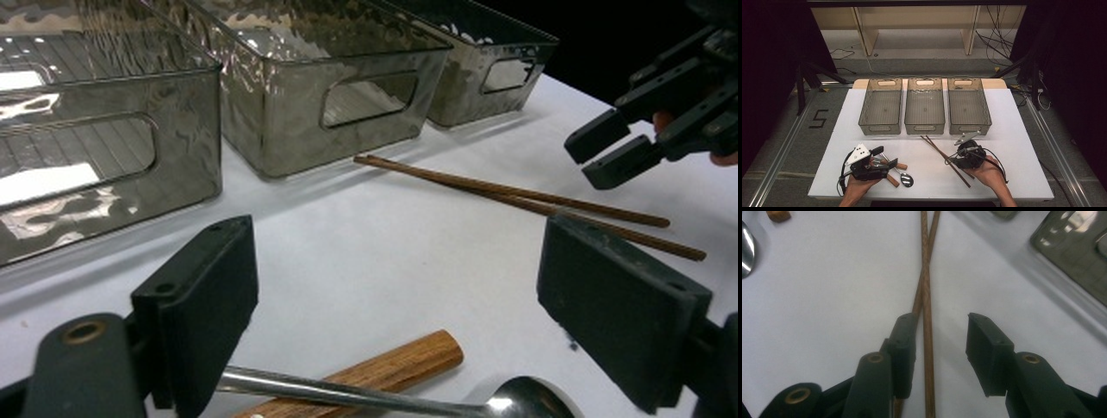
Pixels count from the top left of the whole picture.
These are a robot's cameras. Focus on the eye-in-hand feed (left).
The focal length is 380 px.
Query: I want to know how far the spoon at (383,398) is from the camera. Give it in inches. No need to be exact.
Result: approximately 5 in
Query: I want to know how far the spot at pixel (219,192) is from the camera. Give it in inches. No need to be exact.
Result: approximately 8 in
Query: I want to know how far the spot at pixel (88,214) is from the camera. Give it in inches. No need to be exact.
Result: approximately 7 in
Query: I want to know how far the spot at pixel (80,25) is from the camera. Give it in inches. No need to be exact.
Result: approximately 13 in
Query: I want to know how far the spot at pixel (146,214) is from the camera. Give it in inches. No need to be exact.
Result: approximately 7 in
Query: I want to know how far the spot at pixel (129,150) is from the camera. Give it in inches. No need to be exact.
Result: approximately 9 in
